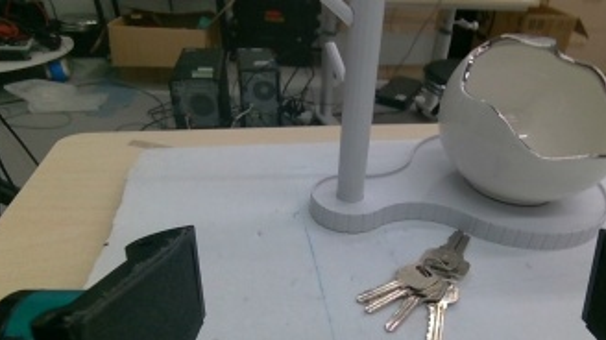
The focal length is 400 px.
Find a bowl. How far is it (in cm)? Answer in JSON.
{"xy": [536, 121], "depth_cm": 34.3}
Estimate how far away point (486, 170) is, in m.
0.280
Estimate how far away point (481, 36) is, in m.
2.382
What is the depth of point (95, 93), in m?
2.116
